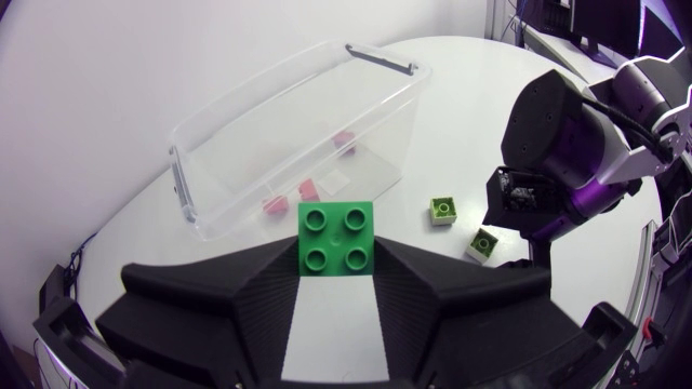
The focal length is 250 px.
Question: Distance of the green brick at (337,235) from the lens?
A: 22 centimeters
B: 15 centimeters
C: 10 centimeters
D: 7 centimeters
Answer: C

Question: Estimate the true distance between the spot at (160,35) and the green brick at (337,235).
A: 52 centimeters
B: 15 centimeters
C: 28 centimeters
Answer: A

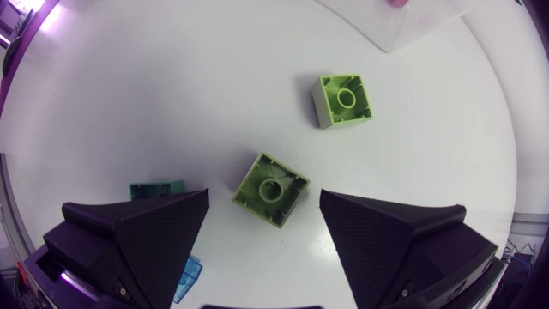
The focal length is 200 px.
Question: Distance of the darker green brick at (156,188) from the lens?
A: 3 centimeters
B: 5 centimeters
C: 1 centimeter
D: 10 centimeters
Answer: D

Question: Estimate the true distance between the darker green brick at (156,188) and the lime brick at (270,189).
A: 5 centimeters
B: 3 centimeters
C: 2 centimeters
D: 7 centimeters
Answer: D

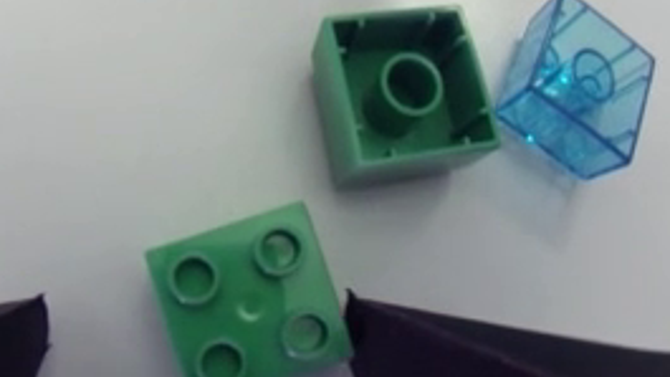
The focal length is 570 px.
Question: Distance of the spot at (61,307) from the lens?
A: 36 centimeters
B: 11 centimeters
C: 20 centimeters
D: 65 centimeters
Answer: B

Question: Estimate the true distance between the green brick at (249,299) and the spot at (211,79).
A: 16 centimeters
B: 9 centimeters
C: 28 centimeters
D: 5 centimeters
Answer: D

